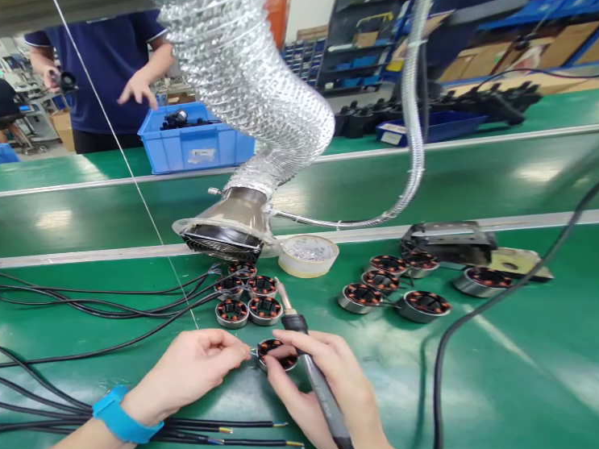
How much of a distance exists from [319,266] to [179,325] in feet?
0.84

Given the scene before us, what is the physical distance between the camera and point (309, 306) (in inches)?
16.15

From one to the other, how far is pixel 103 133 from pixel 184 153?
1.766 ft

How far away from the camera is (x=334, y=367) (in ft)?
0.77

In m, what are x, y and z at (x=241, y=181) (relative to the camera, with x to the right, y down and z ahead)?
(-0.089, -0.094, 0.424)

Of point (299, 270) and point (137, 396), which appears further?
point (299, 270)

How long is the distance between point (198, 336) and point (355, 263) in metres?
0.33

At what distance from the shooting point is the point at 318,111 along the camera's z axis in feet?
1.17

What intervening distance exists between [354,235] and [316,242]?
3.54 inches

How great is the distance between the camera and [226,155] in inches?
31.46

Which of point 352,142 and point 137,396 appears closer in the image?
point 137,396

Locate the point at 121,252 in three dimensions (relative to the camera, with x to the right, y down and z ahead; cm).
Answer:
(-34.5, 7.2, 43.1)

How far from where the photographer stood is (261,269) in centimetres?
47.5

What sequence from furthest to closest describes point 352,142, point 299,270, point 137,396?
point 352,142
point 299,270
point 137,396

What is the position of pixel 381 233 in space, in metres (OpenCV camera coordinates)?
(0.133, 0.026, 0.572)

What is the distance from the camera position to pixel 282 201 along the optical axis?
108.31 inches

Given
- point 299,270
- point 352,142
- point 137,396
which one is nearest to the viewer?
point 137,396

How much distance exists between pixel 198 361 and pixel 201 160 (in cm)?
75.3

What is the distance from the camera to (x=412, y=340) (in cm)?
41.2

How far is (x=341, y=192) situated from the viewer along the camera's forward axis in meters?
1.90

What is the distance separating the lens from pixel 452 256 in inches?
22.22

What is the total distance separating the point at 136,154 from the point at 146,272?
934mm
